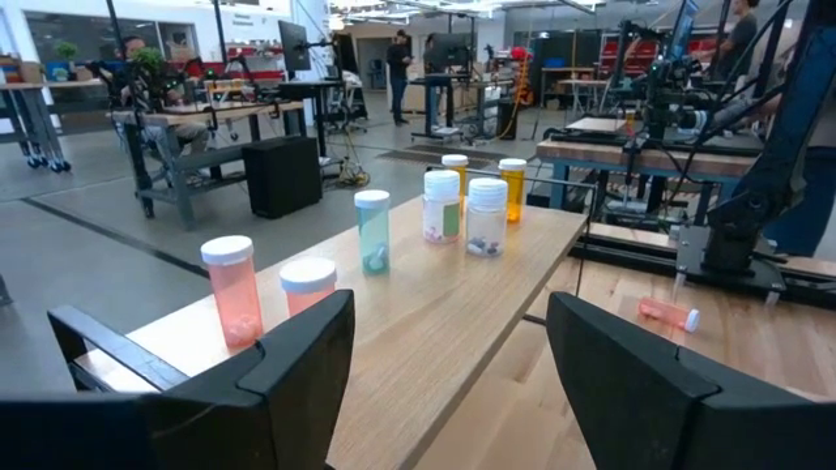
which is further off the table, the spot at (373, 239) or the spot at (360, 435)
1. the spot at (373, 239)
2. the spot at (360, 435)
1. the spot at (373, 239)
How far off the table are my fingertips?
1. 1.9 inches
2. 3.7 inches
2. 3.7 inches
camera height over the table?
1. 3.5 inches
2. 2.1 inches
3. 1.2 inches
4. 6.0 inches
4. 6.0 inches
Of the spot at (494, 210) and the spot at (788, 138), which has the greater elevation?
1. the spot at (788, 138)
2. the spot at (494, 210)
1. the spot at (788, 138)
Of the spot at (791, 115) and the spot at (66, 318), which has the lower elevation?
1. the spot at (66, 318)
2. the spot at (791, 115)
1. the spot at (66, 318)
